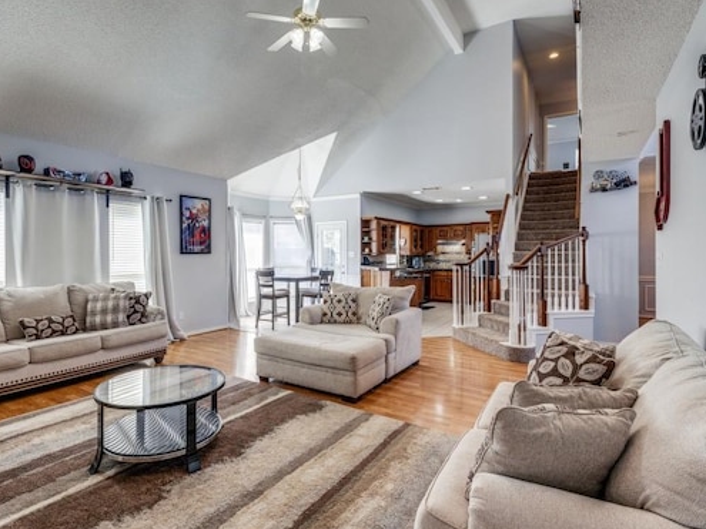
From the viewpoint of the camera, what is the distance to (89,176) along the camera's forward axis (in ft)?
15.7

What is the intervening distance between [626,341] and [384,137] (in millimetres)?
6317

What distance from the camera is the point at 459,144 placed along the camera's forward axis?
7204 millimetres

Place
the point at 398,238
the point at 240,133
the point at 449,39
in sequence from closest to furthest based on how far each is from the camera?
the point at 240,133
the point at 449,39
the point at 398,238

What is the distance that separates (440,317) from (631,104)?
521 cm

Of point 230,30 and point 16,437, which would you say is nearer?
point 16,437

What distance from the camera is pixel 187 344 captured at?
5.50 meters

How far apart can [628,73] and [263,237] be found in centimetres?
692

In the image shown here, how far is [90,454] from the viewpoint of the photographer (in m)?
2.48

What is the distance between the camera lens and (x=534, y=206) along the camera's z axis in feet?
23.3

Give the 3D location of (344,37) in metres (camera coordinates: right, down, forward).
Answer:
(-0.13, -2.97, 5.24)

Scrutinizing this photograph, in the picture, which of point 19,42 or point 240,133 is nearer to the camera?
point 19,42

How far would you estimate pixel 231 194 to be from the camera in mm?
7682

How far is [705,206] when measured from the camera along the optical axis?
2.11m

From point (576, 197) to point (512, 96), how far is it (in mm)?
1980

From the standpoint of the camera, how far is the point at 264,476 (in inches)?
90.3

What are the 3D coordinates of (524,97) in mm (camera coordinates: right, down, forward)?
(3184, -3141, 7749)

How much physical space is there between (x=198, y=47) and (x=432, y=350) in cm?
440

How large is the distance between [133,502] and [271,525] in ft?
2.50

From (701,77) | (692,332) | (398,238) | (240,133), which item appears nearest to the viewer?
(701,77)

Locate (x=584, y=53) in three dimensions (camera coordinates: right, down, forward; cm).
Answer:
(135, -125, 245)

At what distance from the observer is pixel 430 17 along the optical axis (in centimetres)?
608

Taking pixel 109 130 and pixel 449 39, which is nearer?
pixel 109 130
